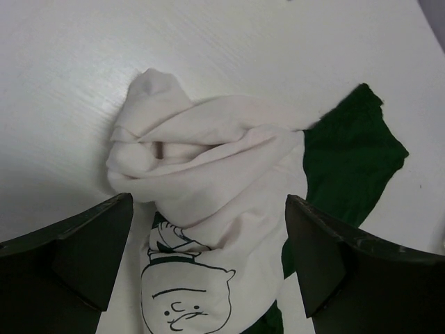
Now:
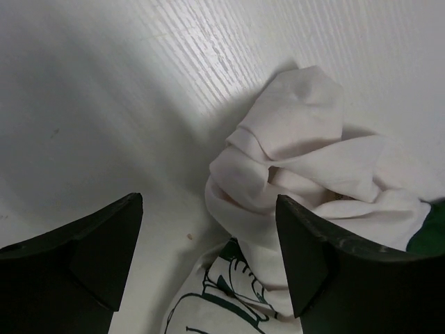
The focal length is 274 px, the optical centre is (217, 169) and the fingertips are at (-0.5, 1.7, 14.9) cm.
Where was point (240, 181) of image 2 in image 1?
[127, 161]
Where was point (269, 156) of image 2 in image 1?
[140, 137]
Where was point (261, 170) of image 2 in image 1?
[138, 148]
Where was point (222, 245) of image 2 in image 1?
[152, 221]
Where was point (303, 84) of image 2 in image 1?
[145, 83]
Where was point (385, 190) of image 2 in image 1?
[249, 129]
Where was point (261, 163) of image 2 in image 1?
[134, 143]
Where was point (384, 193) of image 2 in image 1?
[249, 131]
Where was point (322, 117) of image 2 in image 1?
[168, 98]
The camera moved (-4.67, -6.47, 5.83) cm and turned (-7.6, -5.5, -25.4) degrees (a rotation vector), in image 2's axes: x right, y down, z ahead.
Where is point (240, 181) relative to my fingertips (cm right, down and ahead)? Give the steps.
In image 1: (127, 161)
Lens distortion: small
Corrected for the turn = (127, 161) rotated by (7.6, 5.5, 25.4) degrees = (173, 94)
Parallax in y = 94 - 181 = -87 px
Pixels from centre = 94 - 169 = -75 px
Depth = (focal length * move down - pixels from centre * move ahead) / parallax = (274 * (-6.47) - (-75) * 5.83) / (-87) = (-1772.78 - (-437.25)) / (-87) = -1335.53 / (-87) = 15.4 cm
Right of the camera = (x - centre x) * depth / focal length = (240 - 217) * 15.4 / 274 = 1.3 cm
Down from the camera = (y - centre y) * depth / focal length = (181 - 169) * 15.4 / 274 = 0.7 cm
From the fingertips = (right, down, depth) - fingertips = (1.3, 0.7, 15.4) - (-0.5, 1.7, 14.9) = (1.8, -1.0, 0.5) cm
Between the fingers? maybe
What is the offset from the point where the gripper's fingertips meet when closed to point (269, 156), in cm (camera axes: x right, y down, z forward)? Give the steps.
In image 1: (140, 137)
Lens distortion: small
Corrected for the turn = (140, 137) rotated by (7.6, 5.5, 25.4) degrees = (194, 77)
Parallax in y = 77 - 156 = -79 px
Pixels from centre = 77 - 169 = -92 px
Depth = (focal length * move down - pixels from centre * move ahead) / parallax = (274 * (-6.47) - (-92) * 5.83) / (-79) = (-1772.78 - (-536.36)) / (-79) = -1236.42 / (-79) = 15.7 cm
Right of the camera = (x - centre x) * depth / focal length = (269 - 217) * 15.7 / 274 = 3.0 cm
Down from the camera = (y - centre y) * depth / focal length = (156 - 169) * 15.7 / 274 = -0.7 cm
From the fingertips = (right, down, depth) - fingertips = (3.0, -0.7, 15.7) - (-0.5, 1.7, 14.9) = (3.5, -2.4, 0.8) cm
Between the fingers? no
